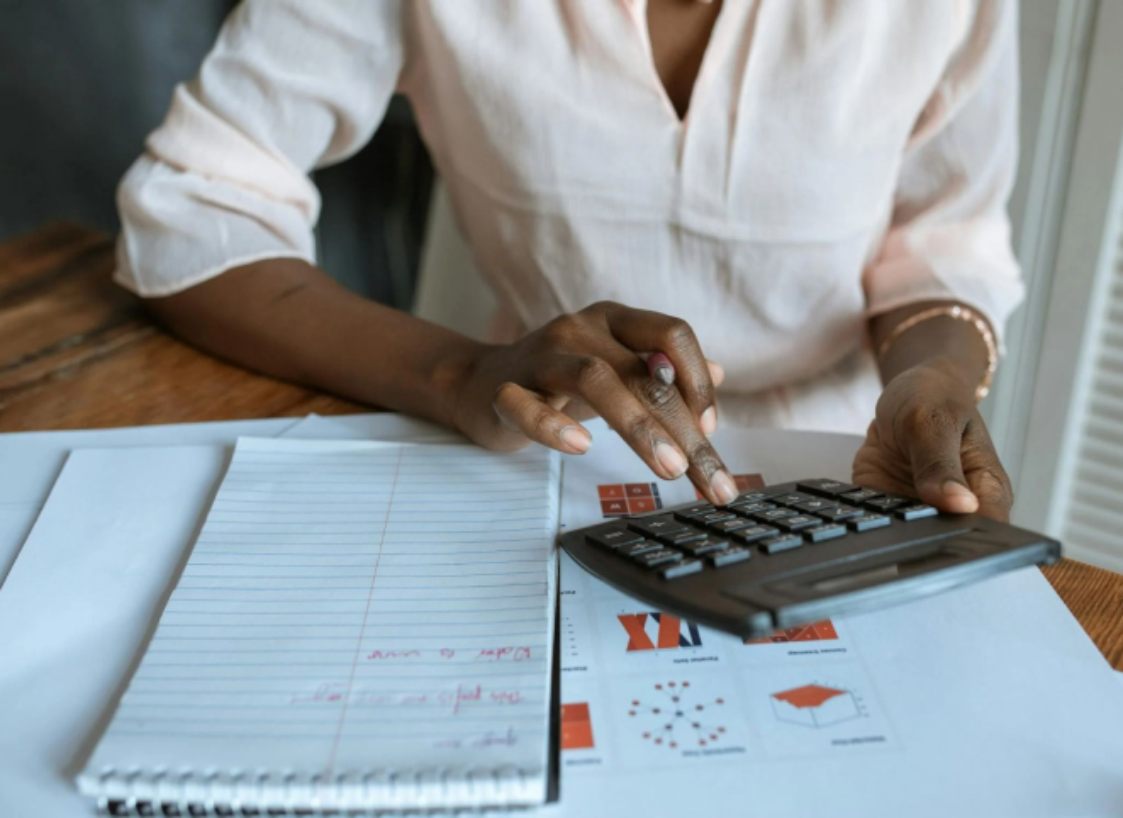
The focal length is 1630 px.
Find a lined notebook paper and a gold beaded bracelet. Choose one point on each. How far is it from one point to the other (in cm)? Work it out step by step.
Lined notebook paper: at (350, 638), depth ≈ 55.1 cm
Gold beaded bracelet: at (957, 316), depth ≈ 83.7 cm
Offset across the image ≈ 30.1 cm
Depth offset = 83.7 − 55.1 = 28.6 cm
Straight-line distance = √(offset across the image² + depth offset²) = √(30.1² + 28.6²) = 41.5 cm
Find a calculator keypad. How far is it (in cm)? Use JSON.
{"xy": [755, 525], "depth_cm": 57.1}
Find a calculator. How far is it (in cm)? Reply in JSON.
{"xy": [798, 554], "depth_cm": 54.8}
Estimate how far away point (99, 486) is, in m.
0.65
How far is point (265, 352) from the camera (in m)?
0.77
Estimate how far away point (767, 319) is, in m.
0.86
